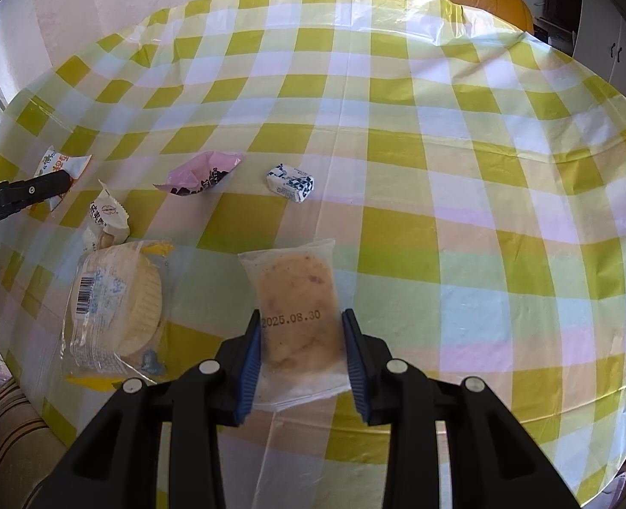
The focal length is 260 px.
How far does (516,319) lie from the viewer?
0.14m

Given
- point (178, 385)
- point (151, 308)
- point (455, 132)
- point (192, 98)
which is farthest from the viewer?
point (192, 98)

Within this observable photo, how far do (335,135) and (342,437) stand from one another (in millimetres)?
248

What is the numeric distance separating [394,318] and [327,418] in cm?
6.8

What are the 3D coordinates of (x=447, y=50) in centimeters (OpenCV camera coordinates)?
(20.5, -30.3, 26.7)

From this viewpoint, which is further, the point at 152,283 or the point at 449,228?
the point at 449,228

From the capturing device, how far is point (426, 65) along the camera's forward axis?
0.27 meters

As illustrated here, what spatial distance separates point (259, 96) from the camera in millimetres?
287

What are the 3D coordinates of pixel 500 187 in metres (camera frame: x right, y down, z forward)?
(0.175, -0.061, 0.194)

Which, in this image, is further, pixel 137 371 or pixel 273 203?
pixel 273 203

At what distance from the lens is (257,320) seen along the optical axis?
108 mm

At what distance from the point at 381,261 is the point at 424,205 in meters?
0.07

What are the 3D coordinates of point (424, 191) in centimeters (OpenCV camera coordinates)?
(9.1, -5.1, 19.7)

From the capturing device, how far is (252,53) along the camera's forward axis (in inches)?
12.25

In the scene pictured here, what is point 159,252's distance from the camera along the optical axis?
14.6 cm

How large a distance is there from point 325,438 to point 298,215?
0.477ft

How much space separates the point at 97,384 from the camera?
10.5 centimetres

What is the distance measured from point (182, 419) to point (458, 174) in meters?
0.25

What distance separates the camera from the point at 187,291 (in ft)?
0.52

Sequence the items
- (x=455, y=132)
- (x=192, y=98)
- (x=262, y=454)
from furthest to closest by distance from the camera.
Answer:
1. (x=192, y=98)
2. (x=455, y=132)
3. (x=262, y=454)

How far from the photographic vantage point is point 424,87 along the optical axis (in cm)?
26.3

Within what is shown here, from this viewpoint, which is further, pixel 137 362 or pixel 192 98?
pixel 192 98

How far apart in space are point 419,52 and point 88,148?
0.52 metres
